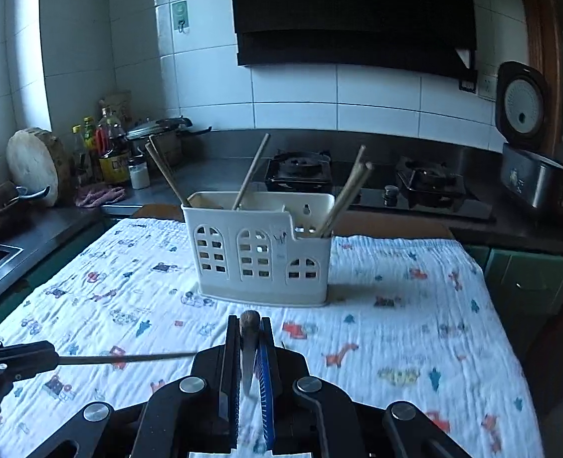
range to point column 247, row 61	102.3 cm
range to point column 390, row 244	57.2 cm
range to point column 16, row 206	70.3 cm
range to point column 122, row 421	5.8 cm
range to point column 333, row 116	113.2 cm
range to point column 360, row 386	29.7 cm
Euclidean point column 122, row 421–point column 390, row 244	57.3 cm
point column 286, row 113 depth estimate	115.8 cm
